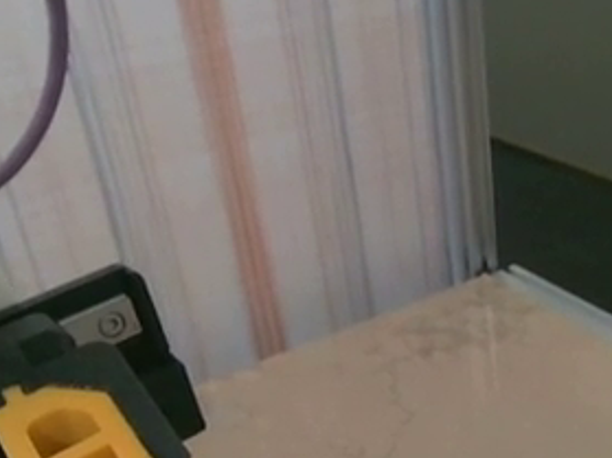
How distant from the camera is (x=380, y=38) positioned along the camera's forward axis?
0.852 meters

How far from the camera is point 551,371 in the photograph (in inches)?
28.54

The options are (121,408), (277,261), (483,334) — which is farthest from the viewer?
(277,261)

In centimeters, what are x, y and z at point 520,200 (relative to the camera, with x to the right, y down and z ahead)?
(81.4, -10.7, 321.0)

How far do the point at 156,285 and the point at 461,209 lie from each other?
1.090ft

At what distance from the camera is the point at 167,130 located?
0.795 metres

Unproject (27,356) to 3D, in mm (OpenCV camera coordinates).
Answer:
(-54, 25, 174)

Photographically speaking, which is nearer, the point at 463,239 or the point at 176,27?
the point at 176,27

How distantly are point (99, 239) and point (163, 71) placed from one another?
16.0cm

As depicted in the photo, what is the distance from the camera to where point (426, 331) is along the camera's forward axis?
2.692ft

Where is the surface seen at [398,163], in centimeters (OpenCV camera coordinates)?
(9.8, -6.8, 90.2)

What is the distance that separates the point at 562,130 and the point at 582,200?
1.078ft

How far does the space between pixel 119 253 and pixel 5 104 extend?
6.31 inches

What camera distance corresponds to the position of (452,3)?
84.8 cm

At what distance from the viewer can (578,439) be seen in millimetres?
635

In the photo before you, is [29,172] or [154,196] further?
[154,196]

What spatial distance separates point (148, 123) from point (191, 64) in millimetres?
65

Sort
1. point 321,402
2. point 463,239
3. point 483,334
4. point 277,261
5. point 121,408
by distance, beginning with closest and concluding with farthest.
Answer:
point 121,408, point 321,402, point 483,334, point 277,261, point 463,239

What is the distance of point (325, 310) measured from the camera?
0.916 meters

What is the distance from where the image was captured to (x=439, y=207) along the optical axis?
0.937 meters

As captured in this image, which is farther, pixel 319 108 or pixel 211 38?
pixel 319 108

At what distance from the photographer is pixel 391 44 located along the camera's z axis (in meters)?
0.858

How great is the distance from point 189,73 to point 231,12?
66mm
